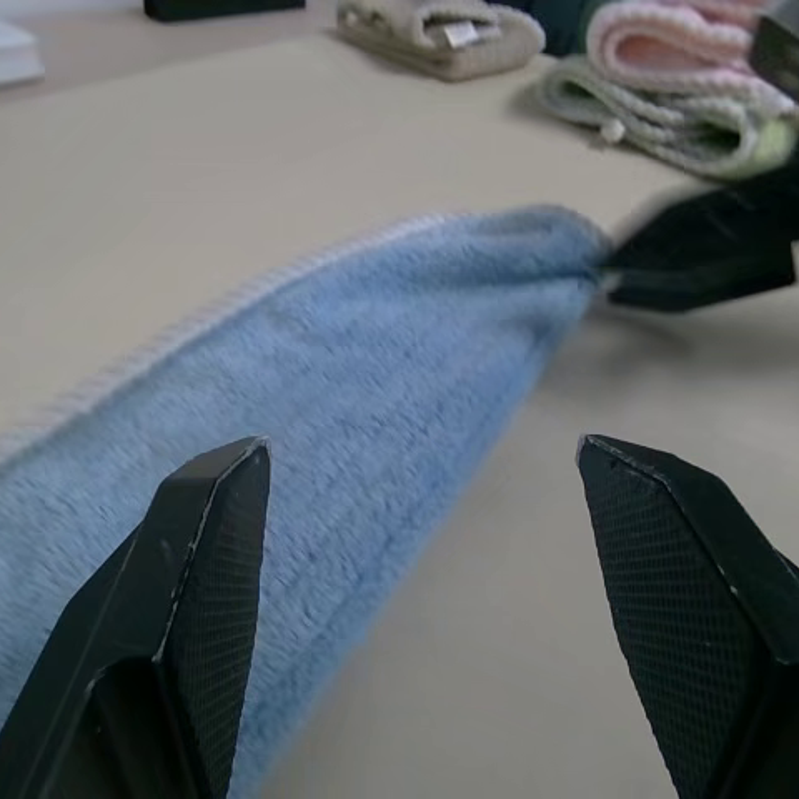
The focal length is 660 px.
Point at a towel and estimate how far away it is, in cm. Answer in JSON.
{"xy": [451, 40], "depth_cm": 49.1}
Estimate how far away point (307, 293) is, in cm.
23.8
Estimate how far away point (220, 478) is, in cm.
7.9
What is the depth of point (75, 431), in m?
0.190
